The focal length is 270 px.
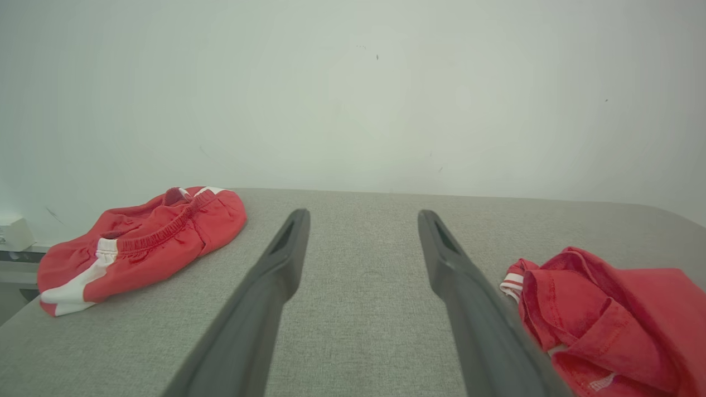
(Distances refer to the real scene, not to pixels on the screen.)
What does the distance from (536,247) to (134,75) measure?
821 mm

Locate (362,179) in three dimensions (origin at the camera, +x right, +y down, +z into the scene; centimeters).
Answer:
(2.3, -4.7, 68.3)

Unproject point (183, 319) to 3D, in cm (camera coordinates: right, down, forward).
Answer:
(-15.4, 11.0, 24.5)

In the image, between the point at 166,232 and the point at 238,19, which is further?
the point at 238,19

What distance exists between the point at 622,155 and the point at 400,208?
2.250 feet

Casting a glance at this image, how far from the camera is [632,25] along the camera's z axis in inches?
21.89

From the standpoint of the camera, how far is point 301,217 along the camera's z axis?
100mm

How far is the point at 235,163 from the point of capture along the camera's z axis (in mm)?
656

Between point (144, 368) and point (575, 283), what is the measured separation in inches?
14.40

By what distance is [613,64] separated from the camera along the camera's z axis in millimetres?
589

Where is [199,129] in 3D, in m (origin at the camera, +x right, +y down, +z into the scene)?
(-0.356, -0.162, 0.620)

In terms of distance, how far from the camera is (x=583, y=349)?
0.20 m

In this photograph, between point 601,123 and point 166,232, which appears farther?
point 601,123

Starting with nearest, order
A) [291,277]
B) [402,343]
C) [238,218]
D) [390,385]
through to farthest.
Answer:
[291,277] < [390,385] < [402,343] < [238,218]

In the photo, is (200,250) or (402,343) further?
(200,250)

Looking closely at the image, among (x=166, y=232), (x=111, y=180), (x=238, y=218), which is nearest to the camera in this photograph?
(x=166, y=232)

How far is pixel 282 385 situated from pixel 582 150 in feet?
2.73

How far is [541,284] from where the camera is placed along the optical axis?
23.4 centimetres

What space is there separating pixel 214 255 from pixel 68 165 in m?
0.66

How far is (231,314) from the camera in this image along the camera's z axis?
6.3 centimetres

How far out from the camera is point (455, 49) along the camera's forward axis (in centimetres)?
56.7

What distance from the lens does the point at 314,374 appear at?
20.8 cm

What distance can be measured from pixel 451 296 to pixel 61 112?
2.981 ft
